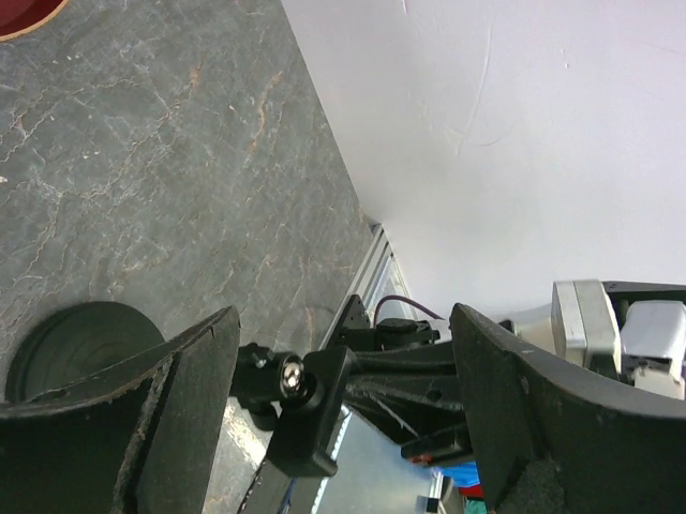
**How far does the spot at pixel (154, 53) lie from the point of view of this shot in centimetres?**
Depth: 39.8 centimetres.

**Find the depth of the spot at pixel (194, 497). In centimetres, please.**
It's roughly 10.4 centimetres from the lens.

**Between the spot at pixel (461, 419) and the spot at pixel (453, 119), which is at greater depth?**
It would be the spot at pixel (453, 119).

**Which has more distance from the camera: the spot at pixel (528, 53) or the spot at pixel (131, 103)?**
The spot at pixel (528, 53), by depth.

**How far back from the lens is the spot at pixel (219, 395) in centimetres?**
It's about 12.3 centimetres away.

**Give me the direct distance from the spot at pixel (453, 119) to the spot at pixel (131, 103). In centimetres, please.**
49.9 centimetres or so.

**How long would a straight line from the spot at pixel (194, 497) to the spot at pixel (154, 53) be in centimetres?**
Roughly 41.7 centimetres.

